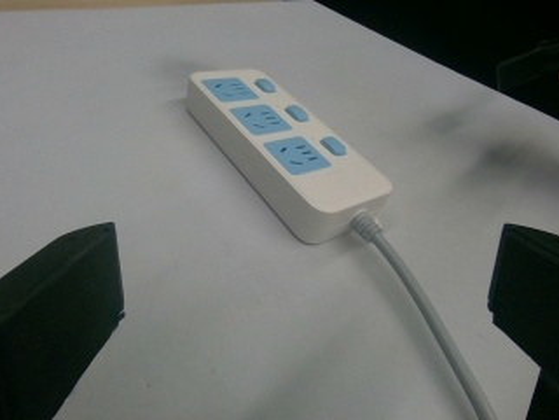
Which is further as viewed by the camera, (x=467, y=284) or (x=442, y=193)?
(x=442, y=193)

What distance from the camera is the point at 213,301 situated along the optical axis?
18.5 centimetres

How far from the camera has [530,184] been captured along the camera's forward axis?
36.2 centimetres

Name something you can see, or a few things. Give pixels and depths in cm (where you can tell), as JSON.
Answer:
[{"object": "cable", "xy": [425, 315]}, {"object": "strip", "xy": [283, 144], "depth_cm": 24.7}]

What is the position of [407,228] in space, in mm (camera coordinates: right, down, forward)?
(89, 13, 265)

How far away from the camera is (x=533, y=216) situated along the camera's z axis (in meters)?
0.321

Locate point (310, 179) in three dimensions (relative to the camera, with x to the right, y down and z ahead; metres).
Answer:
(0.018, -0.018, 0.226)

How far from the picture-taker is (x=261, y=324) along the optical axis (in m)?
0.182

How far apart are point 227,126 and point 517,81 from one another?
0.266 m

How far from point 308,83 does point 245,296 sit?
27.8 centimetres

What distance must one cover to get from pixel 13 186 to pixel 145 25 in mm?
273

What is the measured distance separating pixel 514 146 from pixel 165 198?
0.383 m

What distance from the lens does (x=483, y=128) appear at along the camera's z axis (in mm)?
431

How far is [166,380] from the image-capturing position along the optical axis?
153mm

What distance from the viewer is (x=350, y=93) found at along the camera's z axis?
0.407 m

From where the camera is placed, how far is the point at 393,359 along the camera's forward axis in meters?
0.186

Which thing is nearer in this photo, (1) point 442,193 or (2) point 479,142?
(1) point 442,193

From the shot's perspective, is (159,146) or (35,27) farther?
(35,27)
